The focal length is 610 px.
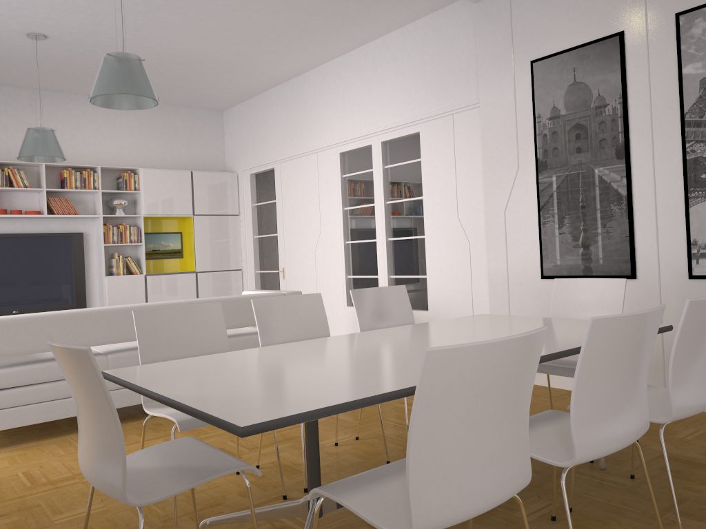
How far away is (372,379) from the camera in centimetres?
207

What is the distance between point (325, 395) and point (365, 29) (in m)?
5.32

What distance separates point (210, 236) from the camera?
8.99 m

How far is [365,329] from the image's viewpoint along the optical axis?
12.6 feet

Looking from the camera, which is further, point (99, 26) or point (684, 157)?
point (99, 26)

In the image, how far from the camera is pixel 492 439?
63.3 inches

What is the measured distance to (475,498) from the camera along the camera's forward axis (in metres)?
1.55

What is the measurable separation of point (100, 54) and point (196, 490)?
540cm

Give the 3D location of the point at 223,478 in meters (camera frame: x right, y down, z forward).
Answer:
(-0.69, 1.20, 3.23)

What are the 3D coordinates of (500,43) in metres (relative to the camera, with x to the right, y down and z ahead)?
(1.26, -1.78, 5.22)

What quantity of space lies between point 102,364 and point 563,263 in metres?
3.53

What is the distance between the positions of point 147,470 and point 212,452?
22 centimetres

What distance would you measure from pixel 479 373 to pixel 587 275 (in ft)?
11.4

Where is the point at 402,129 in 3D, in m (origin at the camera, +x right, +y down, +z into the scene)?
(0.52, -1.29, 6.44)

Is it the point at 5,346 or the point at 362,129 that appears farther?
the point at 362,129

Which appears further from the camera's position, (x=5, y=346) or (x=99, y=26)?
(x=99, y=26)

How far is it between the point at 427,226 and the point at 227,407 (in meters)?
4.62

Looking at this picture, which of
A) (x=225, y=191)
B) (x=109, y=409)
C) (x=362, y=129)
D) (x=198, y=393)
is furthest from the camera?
(x=225, y=191)

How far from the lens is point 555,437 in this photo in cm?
217

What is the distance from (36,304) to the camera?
304 inches

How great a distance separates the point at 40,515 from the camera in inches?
113

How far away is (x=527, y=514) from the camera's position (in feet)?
8.61

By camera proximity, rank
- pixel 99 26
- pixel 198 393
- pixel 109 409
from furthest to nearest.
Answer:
pixel 99 26
pixel 198 393
pixel 109 409
